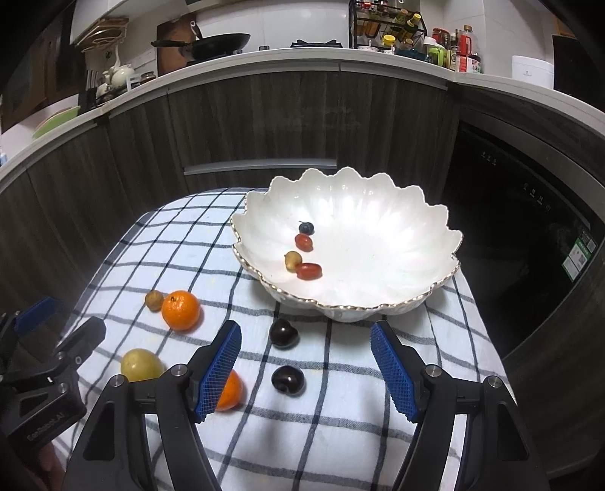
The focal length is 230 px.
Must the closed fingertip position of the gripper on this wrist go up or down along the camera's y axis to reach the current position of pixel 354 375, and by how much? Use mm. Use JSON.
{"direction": "down", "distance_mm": 70}

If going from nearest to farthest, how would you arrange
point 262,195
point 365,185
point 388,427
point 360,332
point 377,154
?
point 388,427 → point 360,332 → point 262,195 → point 365,185 → point 377,154

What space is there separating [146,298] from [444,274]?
0.340m

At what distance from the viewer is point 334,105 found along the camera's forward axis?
0.604 metres

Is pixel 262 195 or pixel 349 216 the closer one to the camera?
pixel 262 195

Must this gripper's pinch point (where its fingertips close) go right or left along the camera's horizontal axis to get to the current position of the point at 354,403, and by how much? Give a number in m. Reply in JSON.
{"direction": "right", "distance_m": 0.041}

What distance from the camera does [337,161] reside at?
0.743 m

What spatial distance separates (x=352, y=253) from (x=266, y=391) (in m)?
0.205

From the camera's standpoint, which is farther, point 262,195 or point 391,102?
point 391,102

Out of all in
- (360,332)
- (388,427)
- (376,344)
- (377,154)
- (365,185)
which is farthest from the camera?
(377,154)

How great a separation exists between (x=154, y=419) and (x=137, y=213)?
1109 mm

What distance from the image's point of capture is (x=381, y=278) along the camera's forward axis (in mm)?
275

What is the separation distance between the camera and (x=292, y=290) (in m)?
0.257

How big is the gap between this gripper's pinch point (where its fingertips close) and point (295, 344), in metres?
0.107

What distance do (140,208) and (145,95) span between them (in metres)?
0.552

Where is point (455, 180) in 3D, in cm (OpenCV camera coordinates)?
(49.8, -26.5, 62.5)

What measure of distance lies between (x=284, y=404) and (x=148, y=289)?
0.239m

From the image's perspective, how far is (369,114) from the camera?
0.612m

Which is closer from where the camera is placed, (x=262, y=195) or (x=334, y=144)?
(x=262, y=195)

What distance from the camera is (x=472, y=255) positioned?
1.847ft

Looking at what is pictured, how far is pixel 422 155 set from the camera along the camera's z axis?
0.683 m

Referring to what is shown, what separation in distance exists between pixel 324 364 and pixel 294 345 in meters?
0.036

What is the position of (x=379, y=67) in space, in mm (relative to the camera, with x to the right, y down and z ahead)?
(222, -580, 493)

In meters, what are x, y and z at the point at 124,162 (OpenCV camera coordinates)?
(-0.800, -0.433, 0.729)

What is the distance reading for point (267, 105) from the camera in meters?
0.614

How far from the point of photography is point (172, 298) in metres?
0.220

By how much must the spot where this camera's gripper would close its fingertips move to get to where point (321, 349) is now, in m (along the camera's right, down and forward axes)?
(0.015, 0.051, 0.090)
